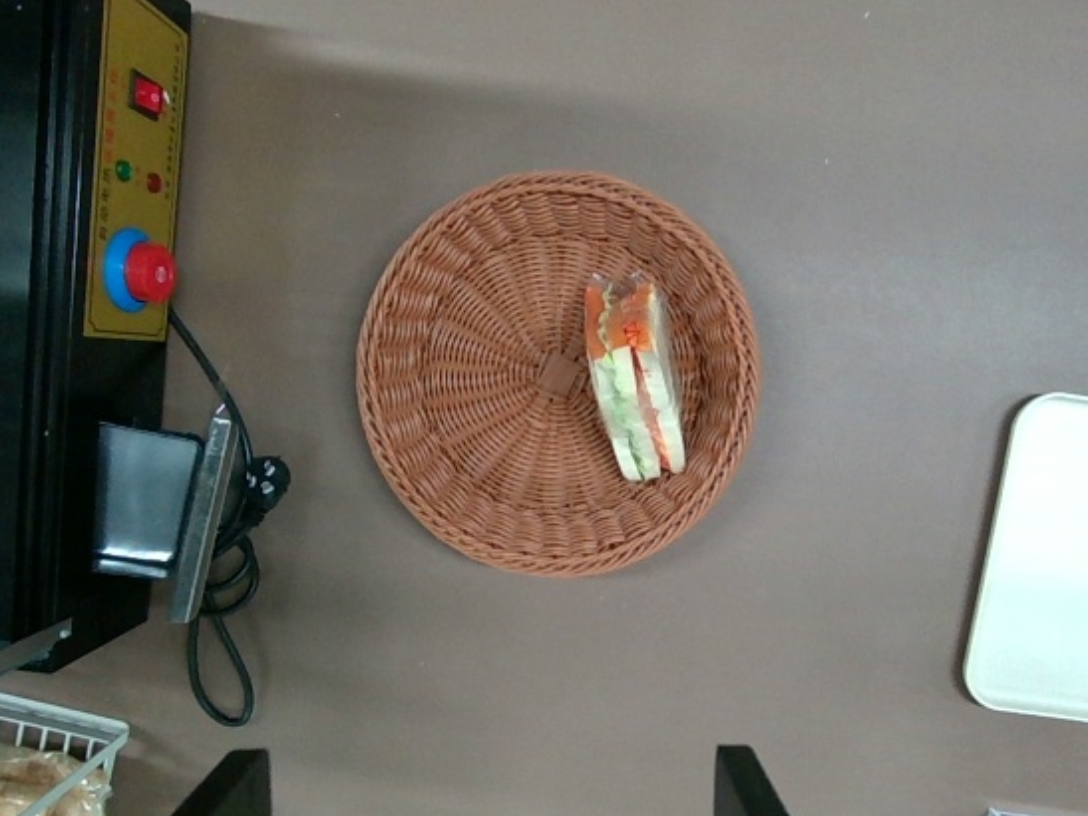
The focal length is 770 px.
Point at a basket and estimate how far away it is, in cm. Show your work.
Pixel: (488, 440)
Edge pixels: (547, 174), (569, 576)
Size in pixels = √((569 - 547)² + (576 - 174)²) = 403 px
Real size ≈ 29.1 cm
Depth = focal length · real size / size in pixels = 770 · 29.1 / 403 = 55.6 cm
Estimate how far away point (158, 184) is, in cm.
55.5
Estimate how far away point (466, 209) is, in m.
0.55
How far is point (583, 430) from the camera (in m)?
0.60
